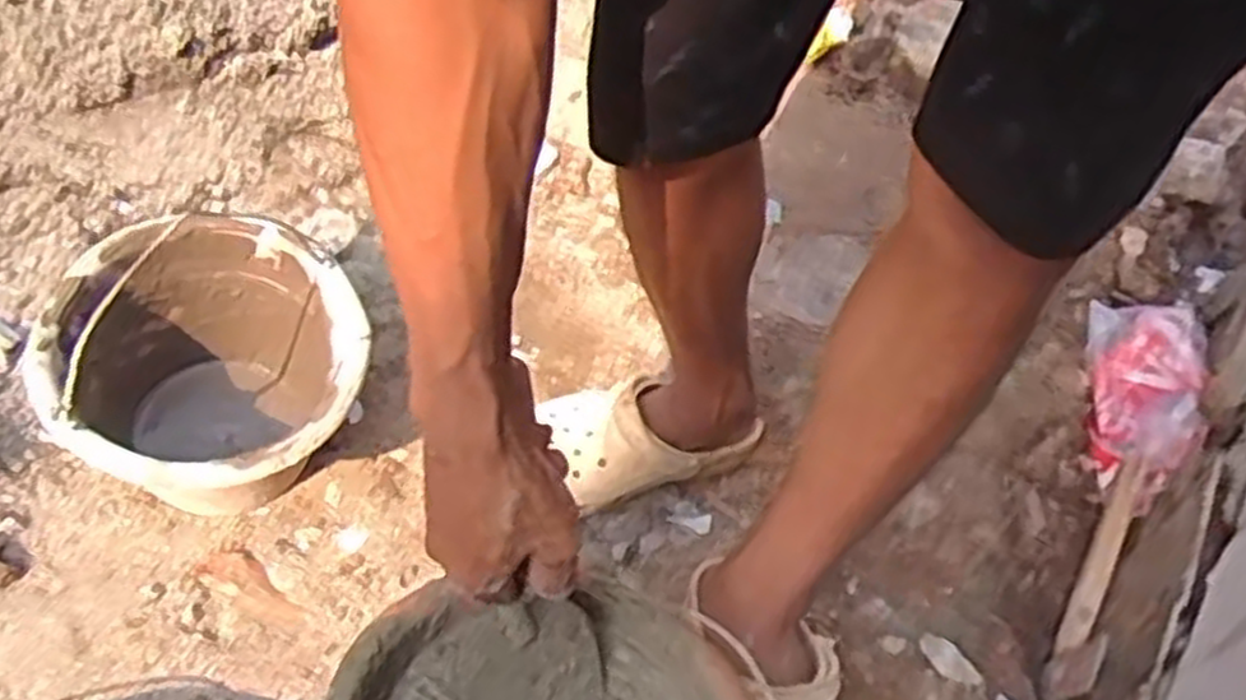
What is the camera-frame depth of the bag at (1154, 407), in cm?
98.3
